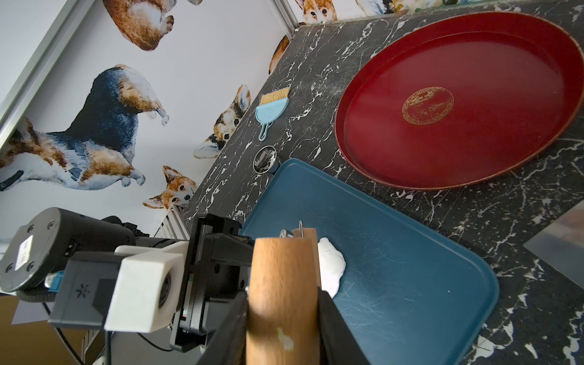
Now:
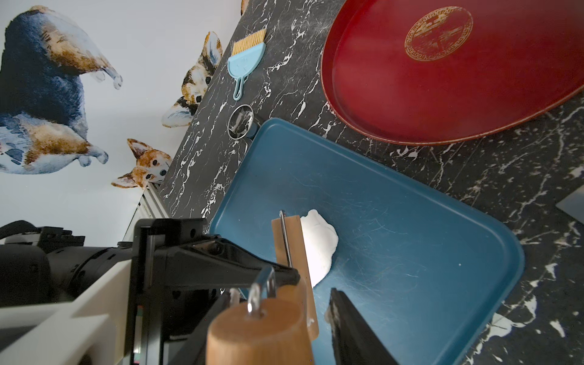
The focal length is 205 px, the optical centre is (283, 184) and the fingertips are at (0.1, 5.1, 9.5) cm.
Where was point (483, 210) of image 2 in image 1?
[467, 246]
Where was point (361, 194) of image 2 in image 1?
[366, 226]
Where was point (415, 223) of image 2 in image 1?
[411, 253]
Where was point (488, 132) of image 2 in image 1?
[469, 182]
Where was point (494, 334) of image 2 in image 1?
[479, 355]
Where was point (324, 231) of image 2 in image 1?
[333, 257]
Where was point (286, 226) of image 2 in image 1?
[304, 235]
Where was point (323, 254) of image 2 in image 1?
[332, 277]
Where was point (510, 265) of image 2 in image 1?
[488, 294]
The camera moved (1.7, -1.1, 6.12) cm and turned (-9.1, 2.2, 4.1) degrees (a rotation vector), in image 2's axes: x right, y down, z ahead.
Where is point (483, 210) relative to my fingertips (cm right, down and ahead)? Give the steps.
Match in image 1: (467, 246)
Lens distortion: small
With the camera's turn undone = (467, 246) rotated by (9.1, -2.2, -4.1) degrees = (451, 198)
Disparity in x = 451 - 483 = -32 px
Pixels from centre = 451 - 283 = 168 px
Depth = (focal length * move right - pixels from centre * move ahead) / disparity = (205 * 1.7 - 168 * 6.12) / (-32) = (348.5 - 1028.16) / (-32) = -679.66 / (-32) = 21.2 cm
Right of the camera: about 20.9 cm
Down from the camera: about 2.5 cm
From the fingertips = (right, down, depth) - fingertips = (20.9, 2.5, 21.2) - (0.1, 5.1, 9.5) = (20.8, -2.6, 11.7) cm
If I closed now, would that point be between the fingertips? no
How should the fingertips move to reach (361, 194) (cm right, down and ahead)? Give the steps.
Match in image 1: (366, 226)
Lens distortion: small
With the camera's turn undone = (366, 226) rotated by (9.1, -2.2, -4.1) degrees = (357, 187)
Disparity in y = 187 - 194 = -7 px, too small to triangulate
Estimated depth: about 27.8 cm
Right of the camera: about 10.7 cm
Down from the camera: about 1.2 cm
From the fingertips = (right, down, depth) - fingertips = (10.7, 1.2, 27.8) - (0.1, 5.1, 9.5) = (10.6, -3.9, 18.3) cm
If I closed now, would that point be between the fingertips? no
